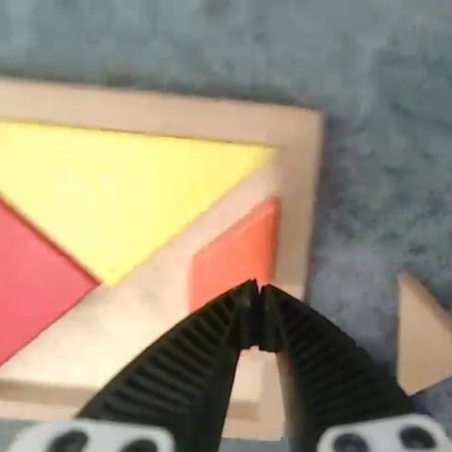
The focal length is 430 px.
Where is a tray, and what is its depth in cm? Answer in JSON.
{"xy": [305, 188], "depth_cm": 12.0}
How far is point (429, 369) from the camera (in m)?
0.138
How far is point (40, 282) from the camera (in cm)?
13.3
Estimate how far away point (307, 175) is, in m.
0.119
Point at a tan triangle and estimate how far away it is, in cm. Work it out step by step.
Position in the image: (430, 334)
Edge pixels: (398, 289), (445, 378)
Size in the image = √((445 - 398)² + (378 - 289)²) = 101 px
True size ≈ 3.2 cm
Depth = focal length · true size / size in the image = 430 · 3.2 / 101 = 13.6 cm
